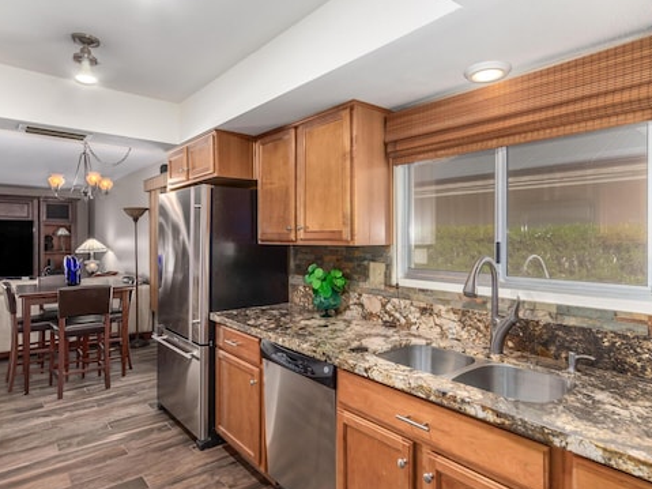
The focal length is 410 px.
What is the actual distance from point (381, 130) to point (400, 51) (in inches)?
28.5

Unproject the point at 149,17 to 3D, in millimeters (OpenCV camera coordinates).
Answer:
(-864, -1113, 2026)

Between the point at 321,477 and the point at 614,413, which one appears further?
the point at 321,477

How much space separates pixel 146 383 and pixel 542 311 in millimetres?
3663

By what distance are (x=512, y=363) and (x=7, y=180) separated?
9.04m

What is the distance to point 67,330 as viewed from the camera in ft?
12.6

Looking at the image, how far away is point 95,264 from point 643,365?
7378mm

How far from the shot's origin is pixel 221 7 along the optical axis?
6.35 feet

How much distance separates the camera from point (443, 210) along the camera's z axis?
2.27m

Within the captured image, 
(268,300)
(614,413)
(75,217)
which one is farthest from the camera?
(75,217)

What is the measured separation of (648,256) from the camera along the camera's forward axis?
154cm

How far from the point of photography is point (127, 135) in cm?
303

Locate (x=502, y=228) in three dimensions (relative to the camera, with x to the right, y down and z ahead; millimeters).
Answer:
(864, -80, 1992)

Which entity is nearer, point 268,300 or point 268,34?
point 268,34

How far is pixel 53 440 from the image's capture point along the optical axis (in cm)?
289

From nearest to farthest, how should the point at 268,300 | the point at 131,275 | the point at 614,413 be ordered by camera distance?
1. the point at 614,413
2. the point at 268,300
3. the point at 131,275

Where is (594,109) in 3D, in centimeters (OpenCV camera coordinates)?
(105, -53, 159)

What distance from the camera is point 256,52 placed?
2352 mm

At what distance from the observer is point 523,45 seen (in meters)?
1.56

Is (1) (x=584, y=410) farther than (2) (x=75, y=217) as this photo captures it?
No

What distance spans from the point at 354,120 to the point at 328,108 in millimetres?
205

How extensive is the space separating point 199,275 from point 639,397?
7.59 feet

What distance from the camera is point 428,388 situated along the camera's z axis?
4.60 ft
